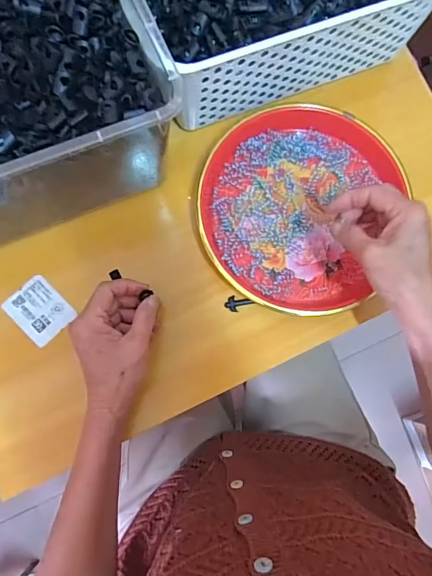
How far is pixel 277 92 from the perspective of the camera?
1.501ft

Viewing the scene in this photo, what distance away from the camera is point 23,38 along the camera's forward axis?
0.373 m

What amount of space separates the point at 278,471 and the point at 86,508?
17.6 centimetres

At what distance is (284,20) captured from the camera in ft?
1.404

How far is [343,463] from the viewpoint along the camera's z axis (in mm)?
428

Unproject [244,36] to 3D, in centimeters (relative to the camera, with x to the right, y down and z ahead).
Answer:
(2.9, -24.4, 42.9)

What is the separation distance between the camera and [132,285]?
39.4cm

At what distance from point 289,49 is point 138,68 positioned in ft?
0.463

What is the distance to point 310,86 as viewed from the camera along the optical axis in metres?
0.472

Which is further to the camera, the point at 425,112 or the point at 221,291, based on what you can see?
the point at 425,112

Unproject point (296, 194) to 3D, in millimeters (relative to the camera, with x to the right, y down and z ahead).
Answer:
(88, -99, 453)

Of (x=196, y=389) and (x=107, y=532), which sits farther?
(x=196, y=389)

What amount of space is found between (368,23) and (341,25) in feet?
0.110

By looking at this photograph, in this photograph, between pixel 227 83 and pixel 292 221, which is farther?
pixel 292 221

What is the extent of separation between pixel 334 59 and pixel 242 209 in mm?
180

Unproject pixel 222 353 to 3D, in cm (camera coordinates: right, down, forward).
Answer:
(0.7, 6.8, 42.5)

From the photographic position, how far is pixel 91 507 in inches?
13.26

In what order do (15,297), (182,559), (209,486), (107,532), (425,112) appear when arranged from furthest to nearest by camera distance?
(425,112) > (15,297) > (209,486) > (107,532) > (182,559)

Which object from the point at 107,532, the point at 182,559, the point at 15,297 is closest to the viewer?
the point at 182,559

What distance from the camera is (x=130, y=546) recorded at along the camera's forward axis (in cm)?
39.5

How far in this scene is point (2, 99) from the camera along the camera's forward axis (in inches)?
15.14

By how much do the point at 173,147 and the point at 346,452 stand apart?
15.16 inches

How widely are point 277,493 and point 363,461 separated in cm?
14.7
